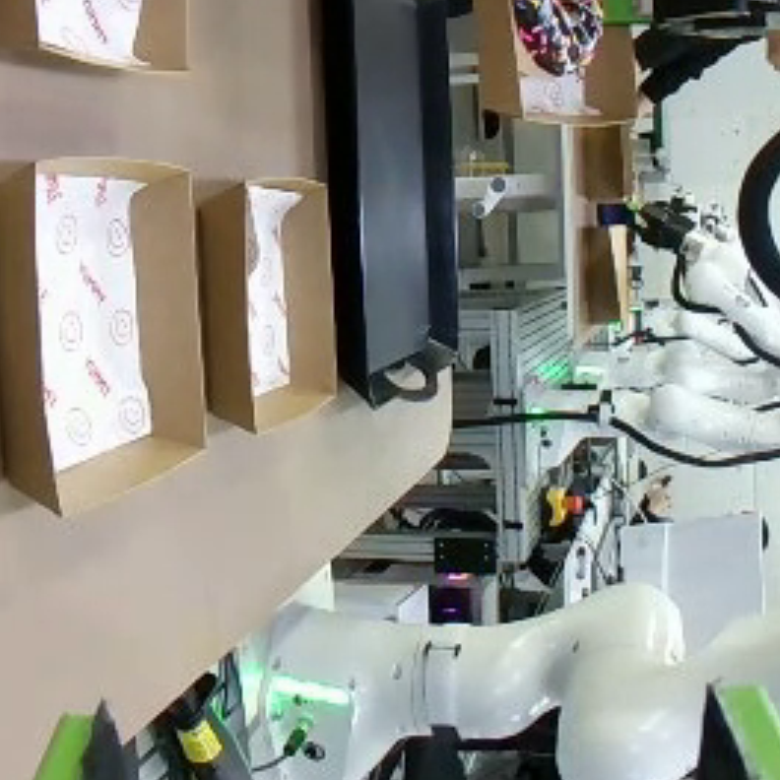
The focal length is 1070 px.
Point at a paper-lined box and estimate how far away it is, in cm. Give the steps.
Pixel: (90, 231)
Opposite edges: (88, 157), (107, 499)
Apparent span = √((107 - 88)² + (499 - 157)²) = 343 px
Real span ≈ 15.5 cm
Depth = focal length × real span / apparent span = 1070 × 15.5 / 343 = 48.4 cm
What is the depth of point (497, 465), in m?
2.557
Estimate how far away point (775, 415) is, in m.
2.623
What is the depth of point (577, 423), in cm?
271.4
